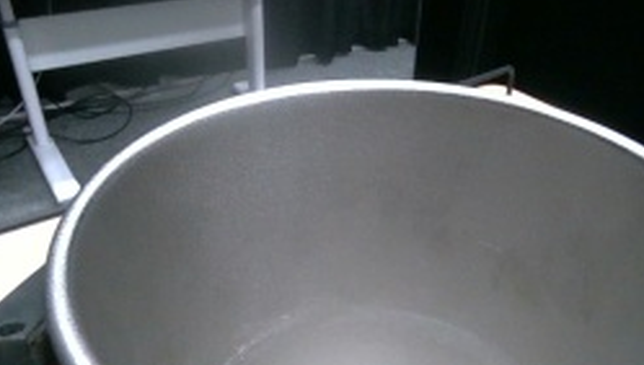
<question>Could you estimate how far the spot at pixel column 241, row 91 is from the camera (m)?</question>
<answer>2.13m or so.</answer>
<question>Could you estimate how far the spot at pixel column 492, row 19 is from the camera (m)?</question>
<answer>1.45m or so.</answer>
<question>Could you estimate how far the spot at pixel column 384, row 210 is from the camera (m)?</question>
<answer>0.10m or so.</answer>
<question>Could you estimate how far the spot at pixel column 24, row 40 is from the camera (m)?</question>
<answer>1.57m or so.</answer>
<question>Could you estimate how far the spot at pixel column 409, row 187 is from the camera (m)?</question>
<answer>0.10m or so.</answer>
